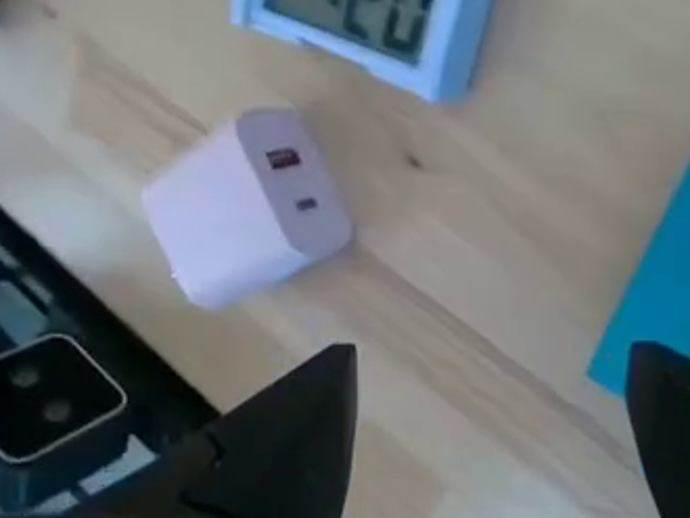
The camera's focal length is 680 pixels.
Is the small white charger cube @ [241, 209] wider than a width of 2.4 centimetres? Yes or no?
yes
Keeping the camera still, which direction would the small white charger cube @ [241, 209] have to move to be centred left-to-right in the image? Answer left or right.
right
